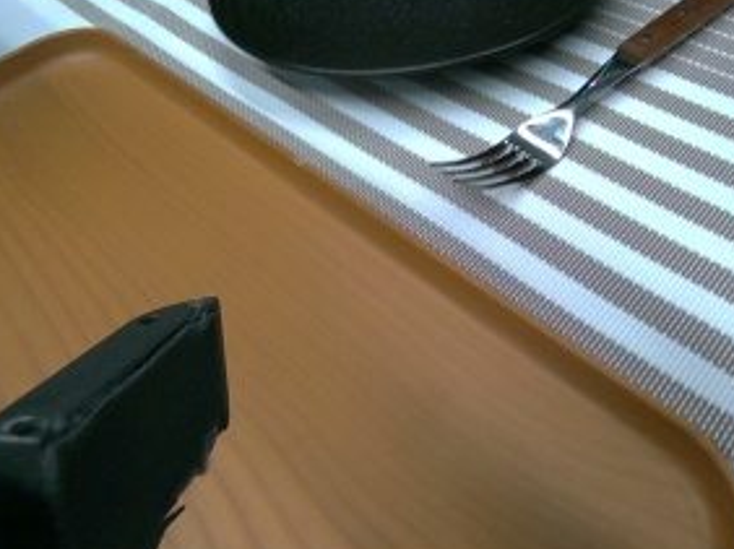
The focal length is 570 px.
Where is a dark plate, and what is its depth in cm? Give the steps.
Position in the image: (339, 19)
Edges: (214, 18), (573, 18)
Size in the image = 573 - 214 = 359 px
Real size ~ 16.6 cm
Distance from the camera = focal length * real size / size in the image = 570 * 16.6 / 359 = 26.4 cm
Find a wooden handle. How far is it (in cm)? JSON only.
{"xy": [678, 32], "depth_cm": 24.4}
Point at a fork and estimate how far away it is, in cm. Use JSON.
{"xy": [527, 152], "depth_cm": 22.4}
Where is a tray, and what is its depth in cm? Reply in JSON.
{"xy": [443, 454], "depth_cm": 15.8}
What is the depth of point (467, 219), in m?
0.210
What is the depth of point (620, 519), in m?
0.144
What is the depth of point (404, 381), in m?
0.172
